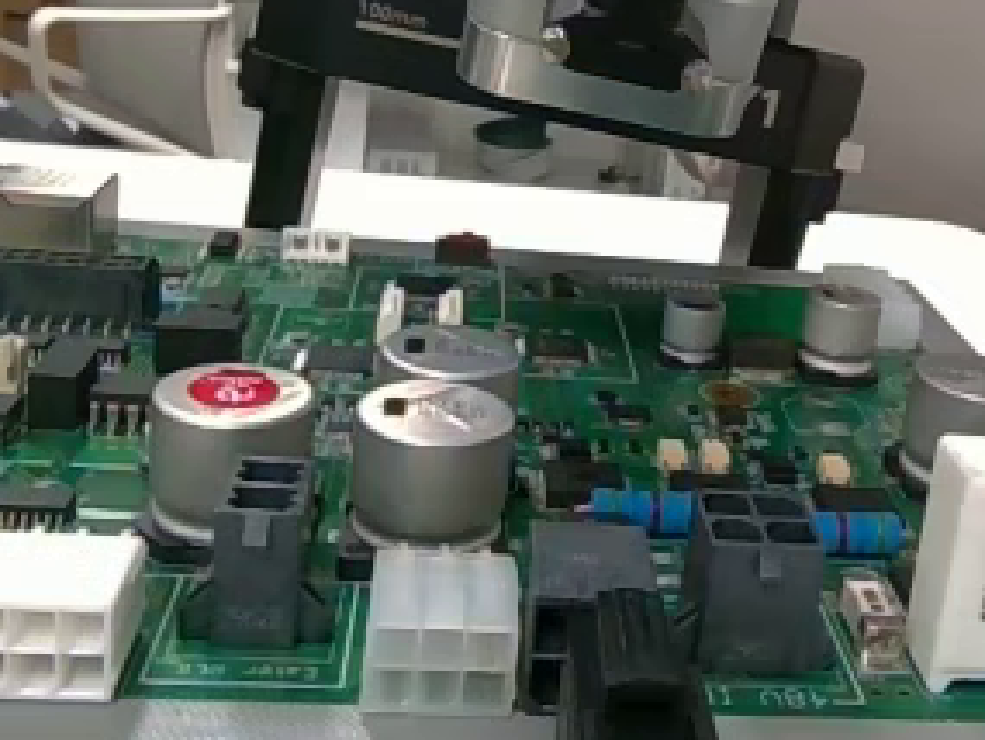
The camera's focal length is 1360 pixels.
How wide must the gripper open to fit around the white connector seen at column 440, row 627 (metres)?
0.014 m
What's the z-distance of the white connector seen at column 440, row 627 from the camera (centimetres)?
12.9 cm
